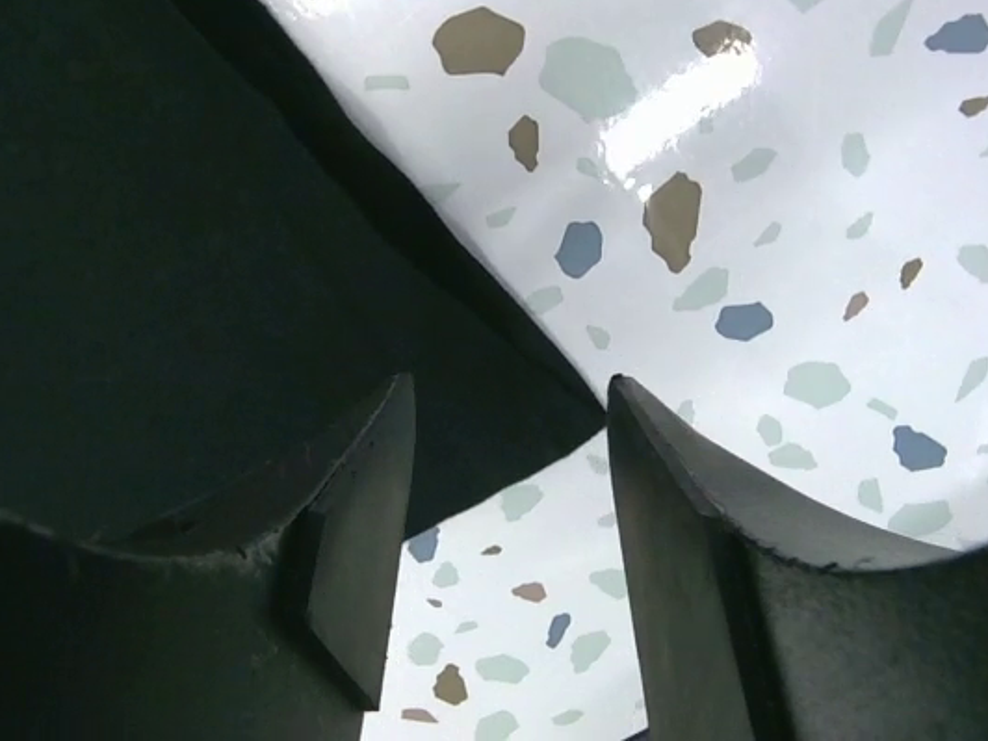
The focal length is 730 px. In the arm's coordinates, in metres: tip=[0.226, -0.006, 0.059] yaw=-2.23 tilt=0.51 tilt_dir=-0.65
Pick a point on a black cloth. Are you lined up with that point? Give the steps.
Black cloth: at (160, 285)
Going straight down, the gripper lands at: (512, 302)
Offset right in the image: about -0.095 m
Offset up in the image: about 0.006 m
Image right, in the arm's axes = (cos(yaw), sin(yaw)) = (cos(-2.23), sin(-2.23)) = (-0.612, -0.790)
Image up, in the arm's axes = (-sin(yaw), cos(yaw)) = (0.790, -0.612)
Move = offset right * image right + offset up * image up = -0.095 * (-0.612, -0.790) + 0.006 * (0.790, -0.612) = (0.063, 0.071) m
Target = tip + move = (0.226, -0.006) + (0.063, 0.071) = (0.289, 0.065) m
Length of the move = sqrt(0.063^2 + 0.071^2) = 0.095 m
Lined up (within 0.02 m)? 0.095 >= 0.02, so no
